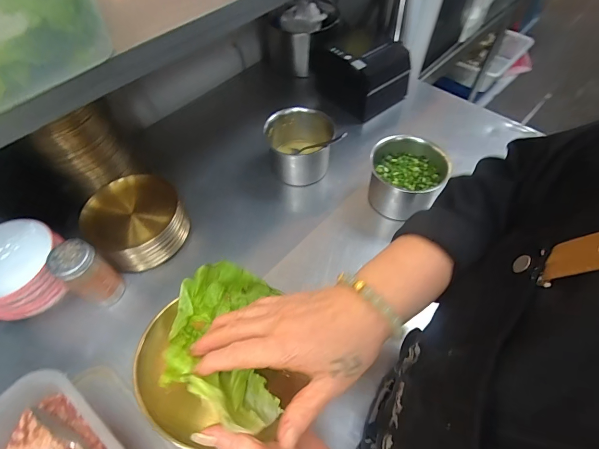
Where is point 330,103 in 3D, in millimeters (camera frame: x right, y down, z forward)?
(76, -292, 835)

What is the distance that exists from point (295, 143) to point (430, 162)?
283mm

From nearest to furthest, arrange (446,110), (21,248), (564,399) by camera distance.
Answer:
(564,399)
(21,248)
(446,110)

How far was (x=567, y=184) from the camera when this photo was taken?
0.24 meters

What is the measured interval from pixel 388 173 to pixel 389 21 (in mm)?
579

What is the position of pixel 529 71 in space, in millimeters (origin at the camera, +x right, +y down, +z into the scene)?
(1430, -954, 2153)

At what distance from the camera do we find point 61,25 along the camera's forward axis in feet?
1.14

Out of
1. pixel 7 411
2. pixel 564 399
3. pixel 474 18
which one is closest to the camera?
pixel 564 399

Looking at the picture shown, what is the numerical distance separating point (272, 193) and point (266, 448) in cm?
50.5

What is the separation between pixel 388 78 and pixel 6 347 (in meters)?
0.85

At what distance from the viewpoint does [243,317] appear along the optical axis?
11.28 inches

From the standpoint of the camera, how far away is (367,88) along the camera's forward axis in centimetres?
74.8

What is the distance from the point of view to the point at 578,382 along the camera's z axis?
0.16 metres

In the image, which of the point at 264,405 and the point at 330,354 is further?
the point at 264,405

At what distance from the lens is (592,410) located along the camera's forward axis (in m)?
0.15

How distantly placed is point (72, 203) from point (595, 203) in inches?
30.07

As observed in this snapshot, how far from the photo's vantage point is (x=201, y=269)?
0.34 metres

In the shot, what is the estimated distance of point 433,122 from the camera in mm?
792

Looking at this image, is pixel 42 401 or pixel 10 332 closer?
pixel 42 401

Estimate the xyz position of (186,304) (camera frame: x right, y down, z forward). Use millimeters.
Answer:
(-106, 75, 324)

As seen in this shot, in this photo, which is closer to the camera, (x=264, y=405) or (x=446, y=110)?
(x=264, y=405)

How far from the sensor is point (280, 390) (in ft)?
0.97

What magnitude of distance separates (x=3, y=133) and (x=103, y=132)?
0.27 meters
